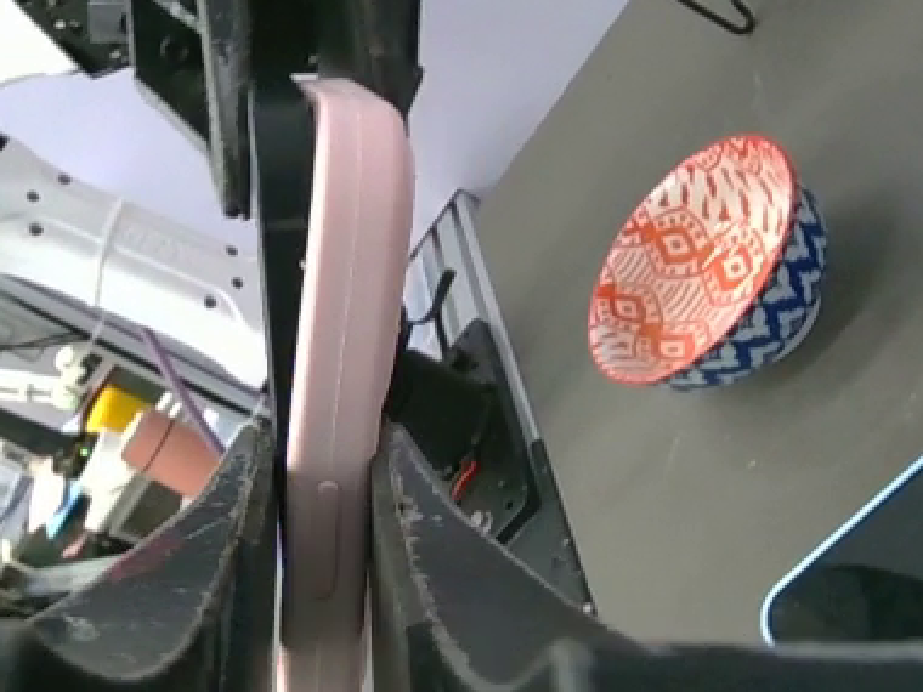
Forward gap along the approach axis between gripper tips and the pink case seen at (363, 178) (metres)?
0.007 m
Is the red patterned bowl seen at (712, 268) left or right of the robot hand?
right
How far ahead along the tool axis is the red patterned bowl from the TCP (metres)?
0.220 m
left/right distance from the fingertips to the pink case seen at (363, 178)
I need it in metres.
right by 0.005 m
